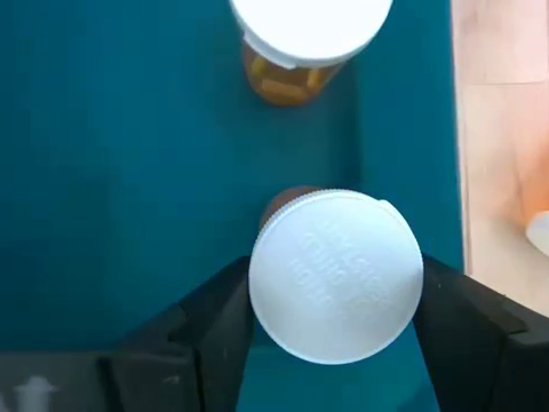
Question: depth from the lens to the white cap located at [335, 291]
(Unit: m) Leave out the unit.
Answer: 0.093

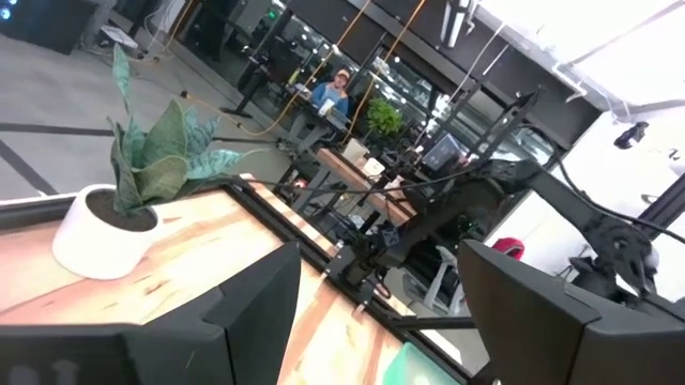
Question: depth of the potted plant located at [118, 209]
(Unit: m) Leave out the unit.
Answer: 0.418

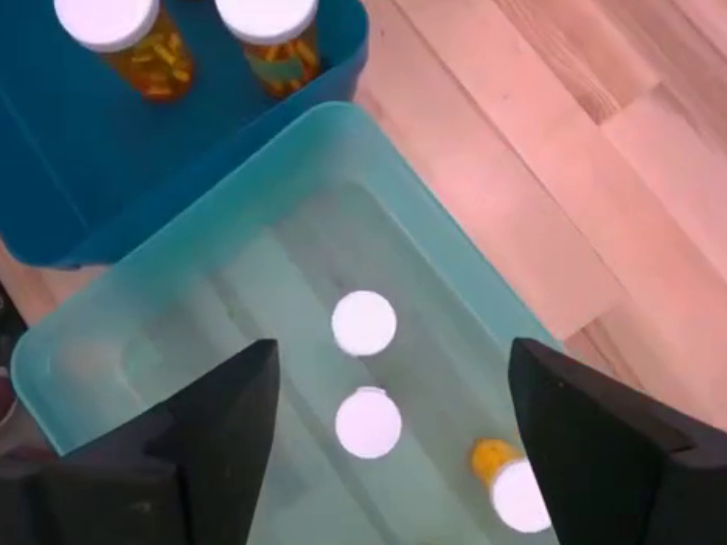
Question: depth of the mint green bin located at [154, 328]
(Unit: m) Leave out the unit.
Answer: 0.269

